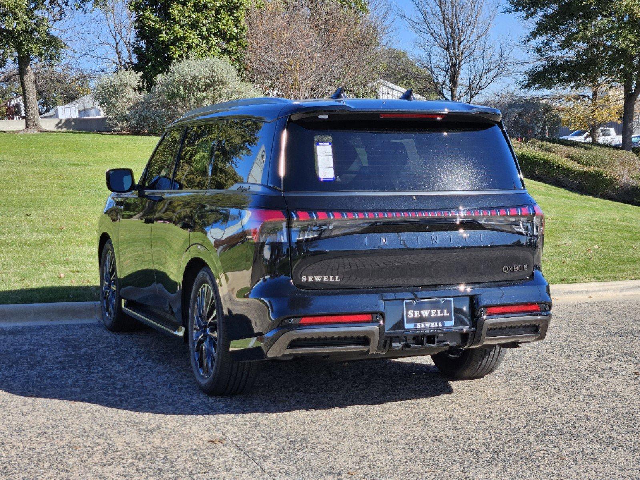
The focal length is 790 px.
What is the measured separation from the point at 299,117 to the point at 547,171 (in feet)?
77.4

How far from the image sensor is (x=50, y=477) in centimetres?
392

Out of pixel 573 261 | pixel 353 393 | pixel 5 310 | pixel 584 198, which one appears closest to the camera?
pixel 353 393

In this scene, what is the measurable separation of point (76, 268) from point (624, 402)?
7357mm

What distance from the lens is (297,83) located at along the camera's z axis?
31922 millimetres

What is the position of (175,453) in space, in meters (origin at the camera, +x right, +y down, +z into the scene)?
(-0.78, 1.16, 4.27)

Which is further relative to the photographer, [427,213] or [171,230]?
[171,230]

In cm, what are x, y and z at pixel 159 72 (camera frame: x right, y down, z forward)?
(-749, -785, 3697)

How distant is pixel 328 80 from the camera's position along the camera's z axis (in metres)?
33.7

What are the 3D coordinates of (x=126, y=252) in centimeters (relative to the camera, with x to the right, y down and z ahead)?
(-171, 11, 699)

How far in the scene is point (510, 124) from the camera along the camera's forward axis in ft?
126

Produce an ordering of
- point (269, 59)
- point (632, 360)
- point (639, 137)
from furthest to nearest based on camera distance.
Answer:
point (639, 137)
point (269, 59)
point (632, 360)

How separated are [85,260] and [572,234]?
944cm

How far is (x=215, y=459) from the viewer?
4.20 m

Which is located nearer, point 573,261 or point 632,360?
point 632,360

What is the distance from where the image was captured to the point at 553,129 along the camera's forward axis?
1608 inches

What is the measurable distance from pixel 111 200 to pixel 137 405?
9.67 ft

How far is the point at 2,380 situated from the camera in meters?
5.77

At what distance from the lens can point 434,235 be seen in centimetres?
484

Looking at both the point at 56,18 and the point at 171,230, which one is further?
the point at 56,18

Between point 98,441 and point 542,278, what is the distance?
2966 millimetres

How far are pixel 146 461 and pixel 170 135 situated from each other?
3426 millimetres

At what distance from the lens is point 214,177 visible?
555cm
